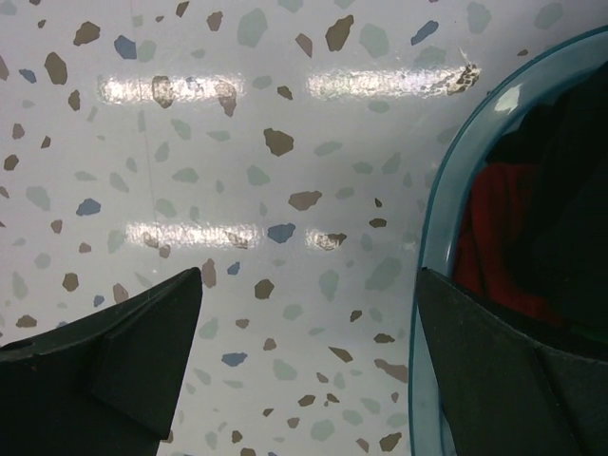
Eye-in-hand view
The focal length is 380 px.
Can you tell how far point 223,194 is from the camera in inches? Answer: 9.4 in
Which one is deeper in the image, point 36,292 or point 522,351? Answer: point 36,292
What's the z-distance of point 498,48 from the camera in inches? Answer: 7.8 in
Tell which is farther away: point 295,296 or point 547,18. Answer: point 295,296
What's the distance between point 547,18 and point 223,194 in inches? Answer: 8.0 in
Looking at this photo, what's the depth of point 522,56 in inches? Answer: 7.7 in
How much is the distance from point 36,292 to point 295,296 in inches? Answer: 7.8 in
